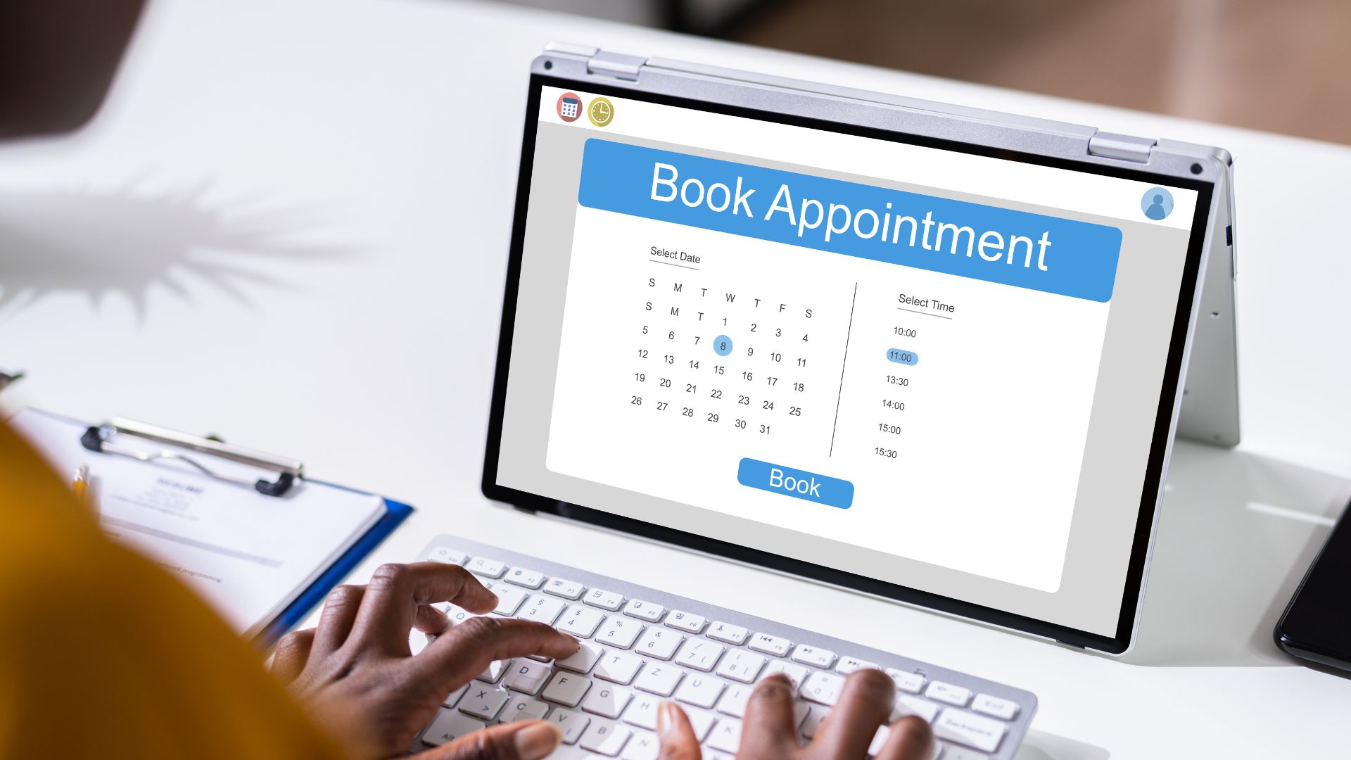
Which would the camera see as farther away: the white keyboard or the metal clip on clipboard located at (196, 445)?
metal clip on clipboard
From where this photo was taken, how far away is the clipboard located at (236, 482) in mm? Digits only.
949
Work out how long the laptop screen bezel is. Answer in mm. Digits only.
316
Could you tell me how far apart the metal clip on clipboard located at (196, 445) and the laptop screen bezel located at (817, 570) really are in mm? Digits only.
338
